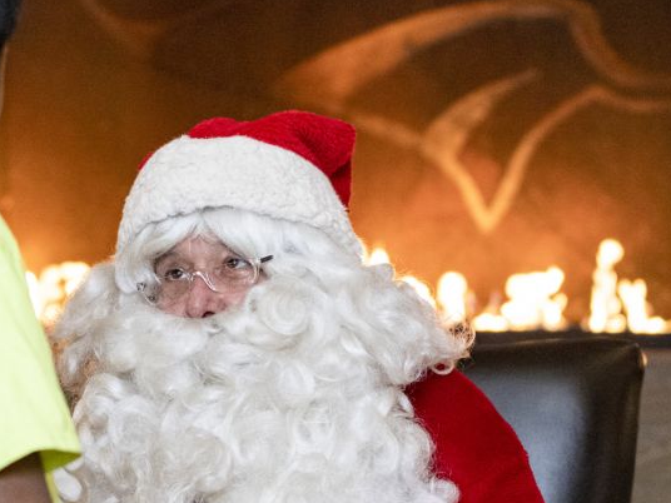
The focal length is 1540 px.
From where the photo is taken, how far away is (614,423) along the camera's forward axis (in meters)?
2.08

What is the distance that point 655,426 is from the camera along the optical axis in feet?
14.0

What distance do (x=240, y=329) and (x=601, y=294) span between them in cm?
332

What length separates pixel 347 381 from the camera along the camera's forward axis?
184 centimetres

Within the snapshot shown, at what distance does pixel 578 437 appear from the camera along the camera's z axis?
6.81ft

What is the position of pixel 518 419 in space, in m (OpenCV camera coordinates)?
(0.25, 0.23, 2.09)

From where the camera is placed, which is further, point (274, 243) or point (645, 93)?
point (645, 93)

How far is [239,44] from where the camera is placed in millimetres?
5044

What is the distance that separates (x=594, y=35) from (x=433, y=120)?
0.59m

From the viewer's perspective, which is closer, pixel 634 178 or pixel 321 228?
pixel 321 228

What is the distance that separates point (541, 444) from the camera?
207cm

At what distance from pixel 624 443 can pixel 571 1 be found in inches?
126

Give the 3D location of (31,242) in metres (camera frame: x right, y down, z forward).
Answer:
(-0.99, -0.03, 4.99)

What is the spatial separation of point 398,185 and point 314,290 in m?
3.24

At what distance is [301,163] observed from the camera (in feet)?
6.29

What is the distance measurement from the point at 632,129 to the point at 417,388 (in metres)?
3.30

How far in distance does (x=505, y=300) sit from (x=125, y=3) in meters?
1.58

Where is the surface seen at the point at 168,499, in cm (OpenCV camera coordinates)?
(-19, 29, 178)

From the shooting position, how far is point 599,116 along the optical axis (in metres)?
5.06

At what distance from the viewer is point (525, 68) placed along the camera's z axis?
16.7ft
